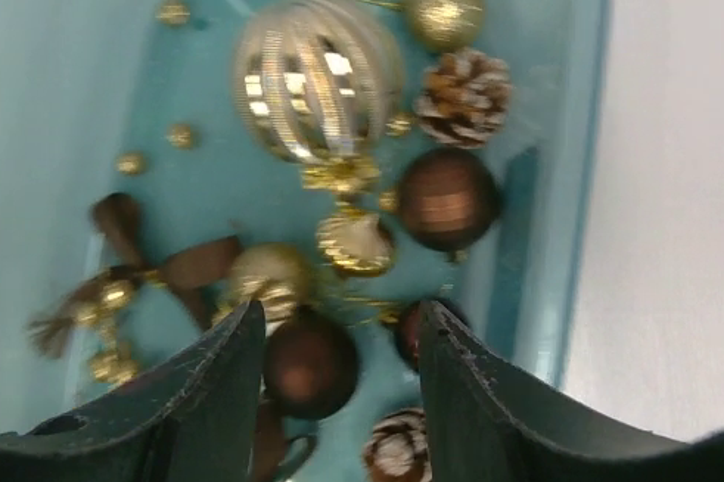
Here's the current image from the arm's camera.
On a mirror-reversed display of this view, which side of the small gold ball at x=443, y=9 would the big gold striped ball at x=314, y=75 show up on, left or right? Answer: right
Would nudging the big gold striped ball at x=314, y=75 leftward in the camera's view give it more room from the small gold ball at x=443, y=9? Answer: yes
